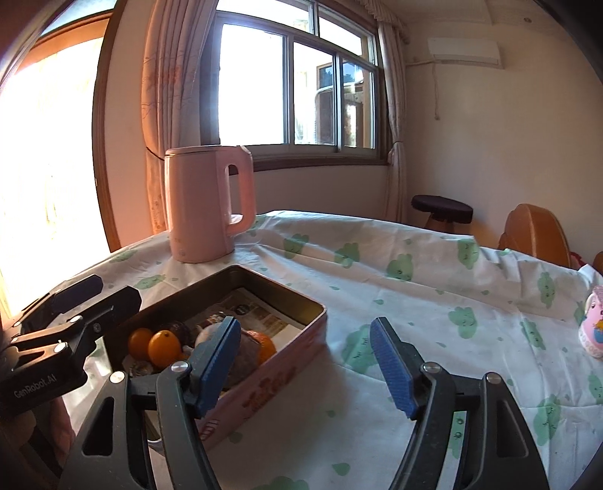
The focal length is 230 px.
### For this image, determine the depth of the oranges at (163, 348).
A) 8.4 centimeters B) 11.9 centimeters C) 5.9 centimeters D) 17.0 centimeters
D

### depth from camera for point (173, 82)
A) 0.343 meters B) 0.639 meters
B

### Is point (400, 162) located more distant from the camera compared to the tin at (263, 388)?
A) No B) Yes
B

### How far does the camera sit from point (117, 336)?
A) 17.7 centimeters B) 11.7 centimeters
A

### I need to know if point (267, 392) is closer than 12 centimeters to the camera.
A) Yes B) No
B

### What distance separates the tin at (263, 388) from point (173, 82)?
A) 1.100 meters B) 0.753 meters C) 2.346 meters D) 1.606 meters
A

